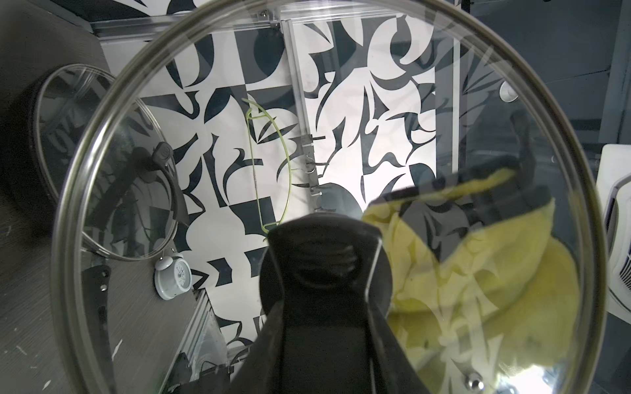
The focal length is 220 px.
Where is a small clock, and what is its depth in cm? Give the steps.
Pixel: (172, 276)
Endpoints: (166, 256), (177, 294)
Apparent span = sqrt((177 - 166)^2 + (294 - 256)^2) = 40 px
Actual span ≈ 9.3 cm
Depth = focal length * actual span / apparent span = 220 * 9.3 / 40 = 51.2 cm
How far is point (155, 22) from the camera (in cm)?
53.5
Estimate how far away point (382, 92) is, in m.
0.75
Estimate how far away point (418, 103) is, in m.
0.79
